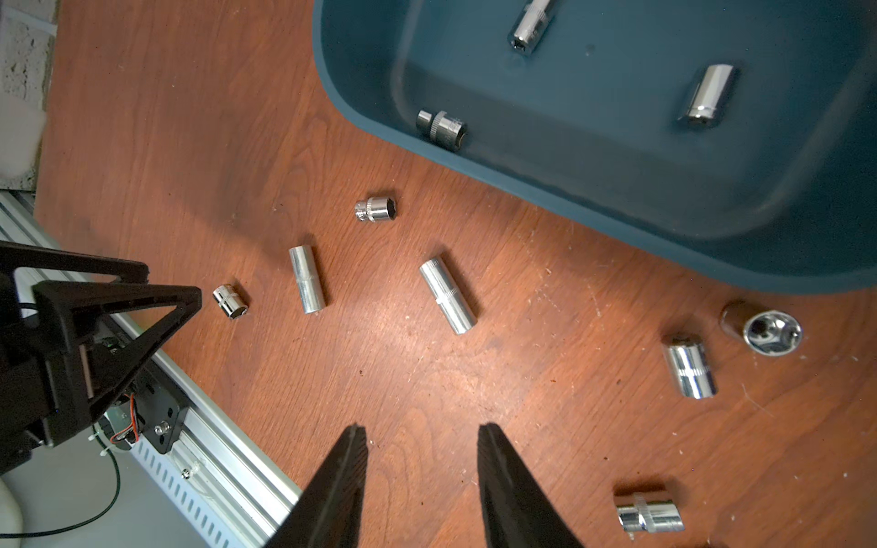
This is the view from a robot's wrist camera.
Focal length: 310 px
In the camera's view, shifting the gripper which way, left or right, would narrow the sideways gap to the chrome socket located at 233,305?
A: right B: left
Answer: B
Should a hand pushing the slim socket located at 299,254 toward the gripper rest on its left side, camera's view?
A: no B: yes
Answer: B
